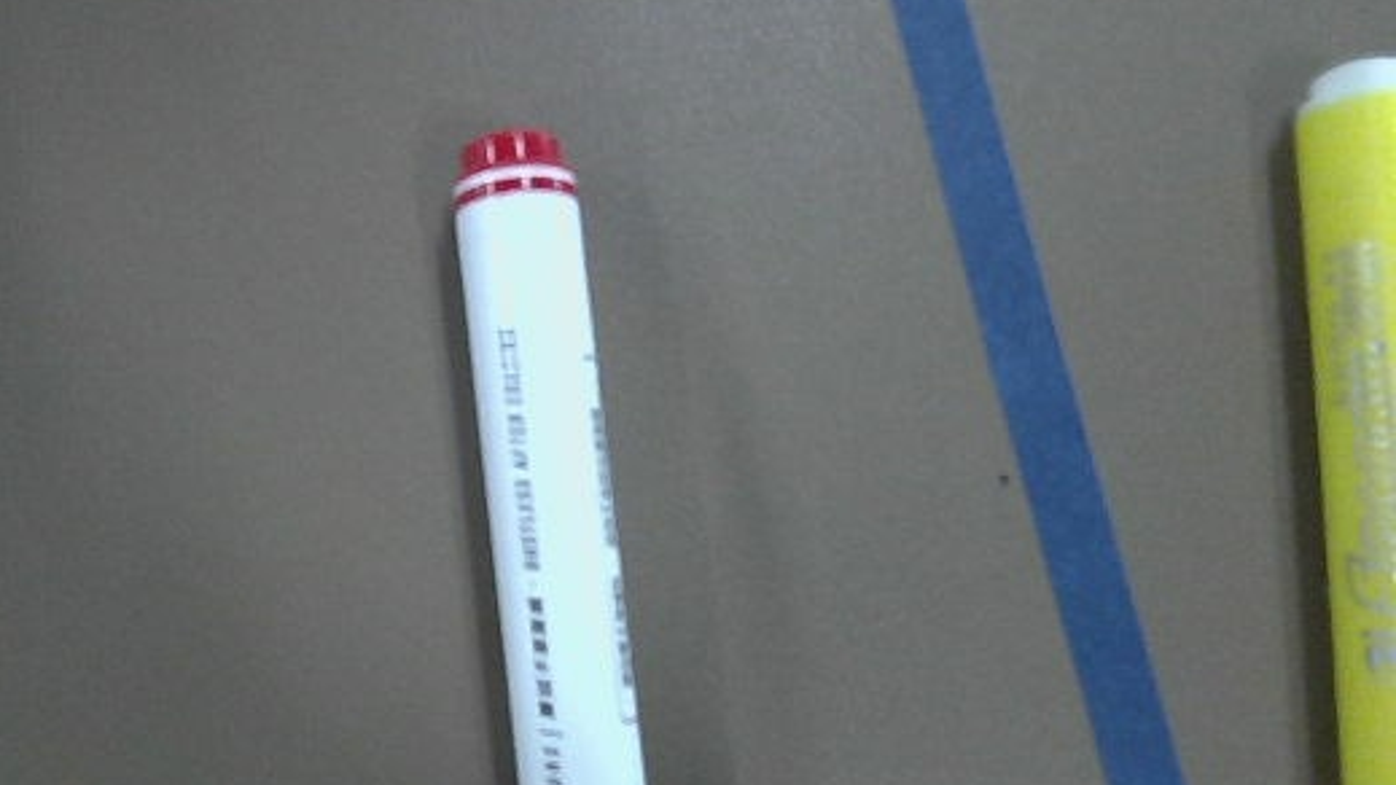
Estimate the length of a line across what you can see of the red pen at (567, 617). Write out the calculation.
Physical span ≈ 1.4 cm
Endpoints: (500, 625), (626, 611)
Apparent span = √((626 − 500)² + (625 − 611)²) = 127 px
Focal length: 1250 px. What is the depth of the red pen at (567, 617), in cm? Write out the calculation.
Distance = focal length × physical span ÷ apparent span = 1250 × 1.4 ÷ 127 = 13.8 cm
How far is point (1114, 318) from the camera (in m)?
0.158
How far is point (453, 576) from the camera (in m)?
0.153
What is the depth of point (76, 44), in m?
0.158
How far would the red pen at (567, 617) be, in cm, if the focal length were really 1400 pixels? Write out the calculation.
Distance = focal length × physical span ÷ apparent span = 1400 × 1.4 ÷ 127 = 15.4 cm
